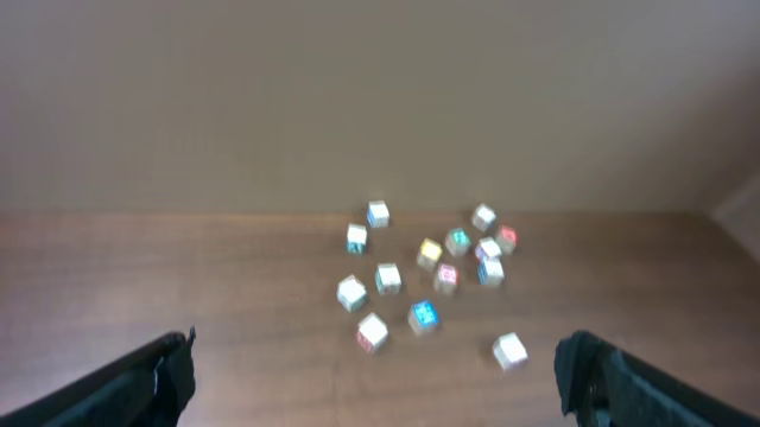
**Question:** What's the z-distance of the cube at 373,330 from the camera?
**Answer:** 52.3 cm.

